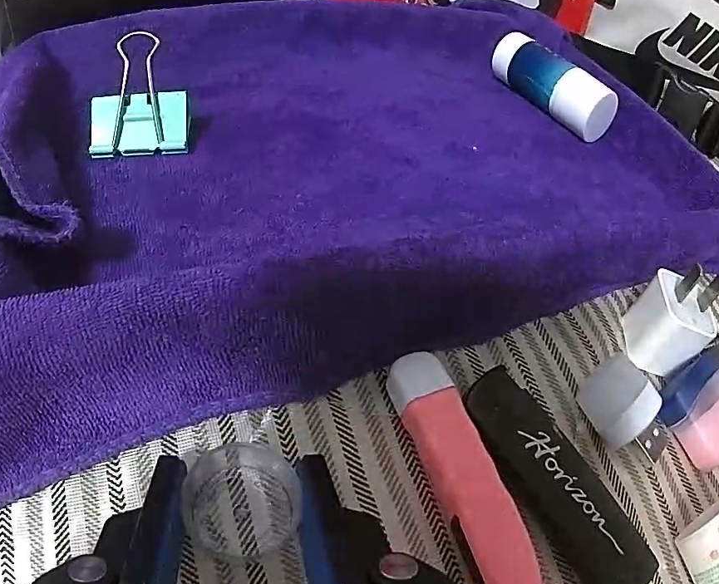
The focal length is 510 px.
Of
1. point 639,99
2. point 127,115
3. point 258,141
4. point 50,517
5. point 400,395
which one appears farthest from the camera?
point 639,99

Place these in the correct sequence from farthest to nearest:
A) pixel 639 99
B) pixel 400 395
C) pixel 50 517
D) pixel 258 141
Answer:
pixel 639 99 → pixel 258 141 → pixel 400 395 → pixel 50 517

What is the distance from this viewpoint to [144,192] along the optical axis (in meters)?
0.178

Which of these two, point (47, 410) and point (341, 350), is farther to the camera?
point (341, 350)

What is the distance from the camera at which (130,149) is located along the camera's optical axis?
188mm

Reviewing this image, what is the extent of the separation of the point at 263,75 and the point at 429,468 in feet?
0.702

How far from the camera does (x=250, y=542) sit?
0.110 metres

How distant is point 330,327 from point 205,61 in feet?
0.624

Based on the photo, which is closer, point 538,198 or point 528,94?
point 538,198

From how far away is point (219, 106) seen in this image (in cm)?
22.5

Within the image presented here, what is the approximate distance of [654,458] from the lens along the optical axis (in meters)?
0.136

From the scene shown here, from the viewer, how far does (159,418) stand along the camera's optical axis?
0.119m

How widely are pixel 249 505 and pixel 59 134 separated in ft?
0.548

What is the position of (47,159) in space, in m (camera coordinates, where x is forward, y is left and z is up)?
(0.155, 0.109, 0.052)

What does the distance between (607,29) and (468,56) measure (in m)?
0.184

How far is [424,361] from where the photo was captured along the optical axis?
14.0 cm

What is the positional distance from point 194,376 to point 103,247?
6.8 centimetres

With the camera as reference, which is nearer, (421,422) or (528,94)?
(421,422)

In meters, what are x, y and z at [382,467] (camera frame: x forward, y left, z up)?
(0.129, -0.007, -0.046)

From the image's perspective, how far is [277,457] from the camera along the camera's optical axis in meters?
0.125

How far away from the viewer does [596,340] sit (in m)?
0.173

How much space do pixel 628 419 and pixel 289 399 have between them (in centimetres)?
10.1

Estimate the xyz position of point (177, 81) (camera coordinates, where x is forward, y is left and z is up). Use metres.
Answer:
(0.234, 0.087, 0.110)
